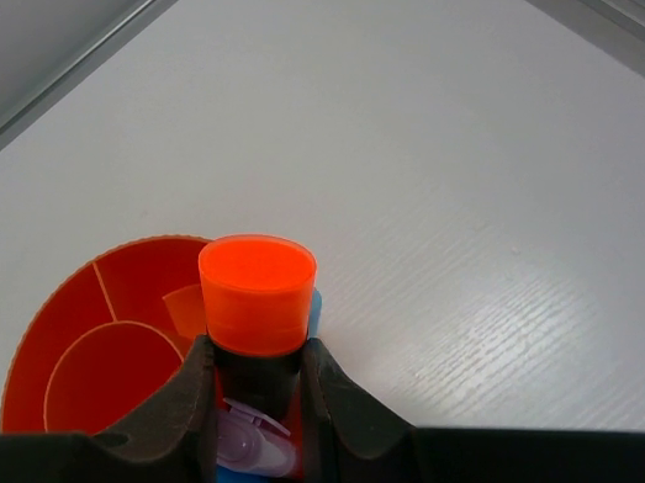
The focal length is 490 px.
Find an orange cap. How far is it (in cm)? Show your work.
Location: (258, 277)
Edge pixels: (257, 235), (257, 355)
Apparent span = 355 − 235 = 120 px
Physical span ≈ 3.3 cm
Distance from the camera = focal length × physical span / apparent span = 490 × 3.3 / 120 = 13.5 cm
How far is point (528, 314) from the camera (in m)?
0.259
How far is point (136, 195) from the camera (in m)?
0.347
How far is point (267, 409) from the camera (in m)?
0.141
